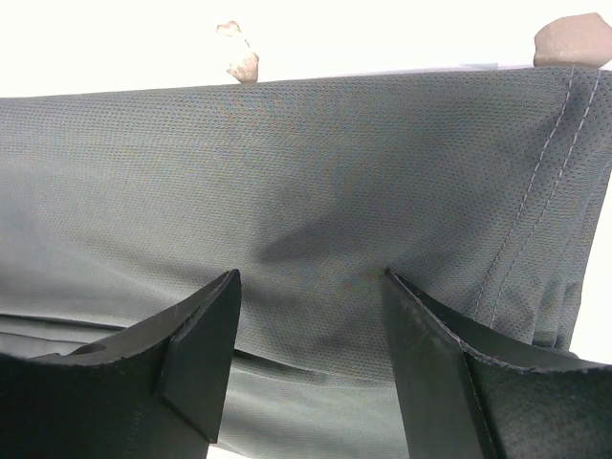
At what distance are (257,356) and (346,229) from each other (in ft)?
0.28

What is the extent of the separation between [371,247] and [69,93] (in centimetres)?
12.9

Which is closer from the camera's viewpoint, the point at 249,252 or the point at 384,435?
the point at 249,252

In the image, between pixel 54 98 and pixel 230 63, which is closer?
pixel 230 63

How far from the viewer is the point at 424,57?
0.362 feet

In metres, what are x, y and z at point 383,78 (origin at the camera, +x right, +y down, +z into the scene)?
(0.022, -0.048, 0.116)

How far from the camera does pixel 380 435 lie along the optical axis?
202 millimetres

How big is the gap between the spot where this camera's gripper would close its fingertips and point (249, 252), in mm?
30

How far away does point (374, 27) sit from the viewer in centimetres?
10.9

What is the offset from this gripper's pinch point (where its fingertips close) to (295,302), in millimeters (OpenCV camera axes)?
(-7, 12, 19)

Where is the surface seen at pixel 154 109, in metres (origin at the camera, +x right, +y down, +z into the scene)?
(-0.058, -0.046, 0.137)

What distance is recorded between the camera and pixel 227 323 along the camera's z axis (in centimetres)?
12.4

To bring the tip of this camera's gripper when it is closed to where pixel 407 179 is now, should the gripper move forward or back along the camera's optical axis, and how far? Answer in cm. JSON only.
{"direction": "back", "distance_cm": 2.1}

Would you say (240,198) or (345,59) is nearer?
(345,59)

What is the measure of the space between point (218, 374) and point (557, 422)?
0.299 ft

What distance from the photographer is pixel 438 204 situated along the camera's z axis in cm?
12.9

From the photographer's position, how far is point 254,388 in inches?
8.08

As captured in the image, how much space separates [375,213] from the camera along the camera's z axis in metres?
0.14

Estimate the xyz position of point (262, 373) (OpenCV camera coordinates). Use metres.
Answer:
(-0.026, 0.069, 0.188)

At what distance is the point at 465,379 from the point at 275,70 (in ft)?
0.34

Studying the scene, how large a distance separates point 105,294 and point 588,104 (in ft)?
0.71

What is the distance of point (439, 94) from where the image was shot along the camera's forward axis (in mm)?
114

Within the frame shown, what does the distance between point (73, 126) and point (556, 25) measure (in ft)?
0.55

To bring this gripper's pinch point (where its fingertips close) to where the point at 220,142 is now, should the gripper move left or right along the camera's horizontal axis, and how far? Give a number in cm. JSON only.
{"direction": "left", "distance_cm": 3.3}

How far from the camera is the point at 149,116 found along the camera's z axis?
0.454 ft

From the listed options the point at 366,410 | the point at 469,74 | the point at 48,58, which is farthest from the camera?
the point at 366,410

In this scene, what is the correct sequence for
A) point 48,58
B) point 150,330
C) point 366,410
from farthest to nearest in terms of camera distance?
point 366,410 > point 48,58 > point 150,330
